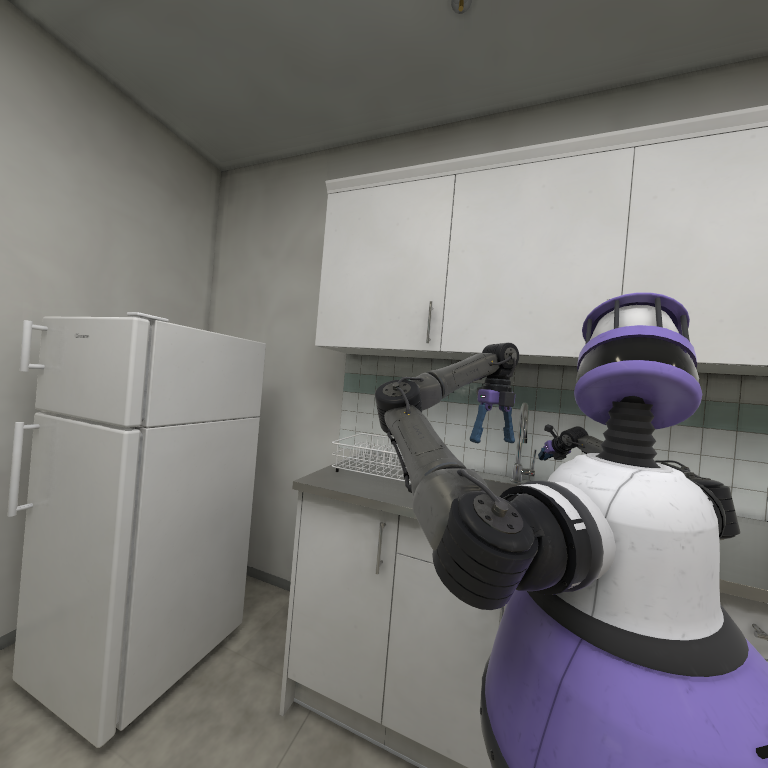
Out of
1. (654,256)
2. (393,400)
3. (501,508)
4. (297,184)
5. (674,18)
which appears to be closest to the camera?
(501,508)

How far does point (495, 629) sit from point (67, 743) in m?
1.483

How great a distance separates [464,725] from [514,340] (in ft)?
4.123

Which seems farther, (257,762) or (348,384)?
(348,384)

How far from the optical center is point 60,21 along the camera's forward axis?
1.277 m

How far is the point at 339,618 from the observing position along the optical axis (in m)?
1.104

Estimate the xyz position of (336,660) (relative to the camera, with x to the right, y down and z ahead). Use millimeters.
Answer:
(-170, 991, 1104)

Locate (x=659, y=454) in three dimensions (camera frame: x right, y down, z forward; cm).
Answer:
(112.6, 28.8, 125.9)

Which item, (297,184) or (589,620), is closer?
(589,620)

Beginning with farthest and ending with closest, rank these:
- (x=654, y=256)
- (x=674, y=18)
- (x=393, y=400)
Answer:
1. (x=674, y=18)
2. (x=654, y=256)
3. (x=393, y=400)

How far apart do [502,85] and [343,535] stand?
6.640ft

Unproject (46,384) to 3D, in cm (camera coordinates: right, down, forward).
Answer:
(-126.6, 0.2, 115.5)

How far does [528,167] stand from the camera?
116.0 cm

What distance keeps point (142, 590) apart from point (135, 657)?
23.3 centimetres

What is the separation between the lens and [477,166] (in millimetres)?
1220

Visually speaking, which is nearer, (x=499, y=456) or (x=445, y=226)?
(x=445, y=226)

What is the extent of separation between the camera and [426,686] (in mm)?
991

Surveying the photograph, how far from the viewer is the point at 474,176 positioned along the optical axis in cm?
122.8

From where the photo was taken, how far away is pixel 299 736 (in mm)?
1115

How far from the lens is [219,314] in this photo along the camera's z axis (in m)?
2.123

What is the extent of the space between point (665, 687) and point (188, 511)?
1411 millimetres

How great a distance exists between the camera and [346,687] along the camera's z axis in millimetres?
1088

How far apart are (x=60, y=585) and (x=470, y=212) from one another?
2046 millimetres
